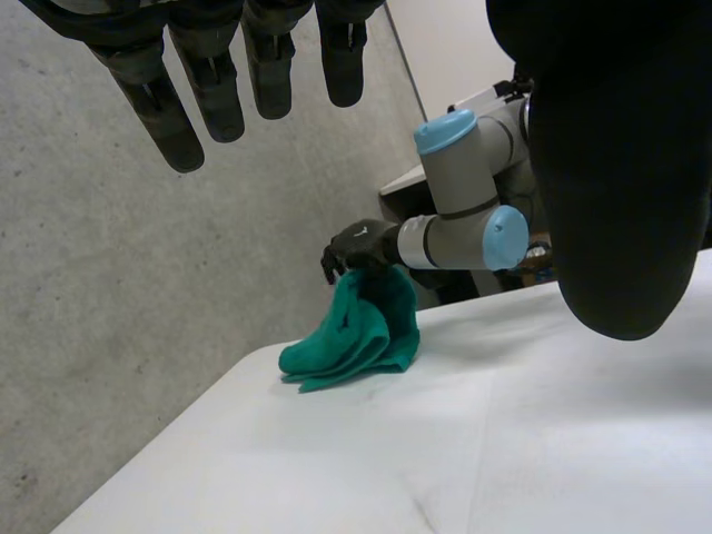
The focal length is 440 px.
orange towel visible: no
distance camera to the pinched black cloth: no pinched black cloth in this image
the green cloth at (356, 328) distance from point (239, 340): 16.4 inches
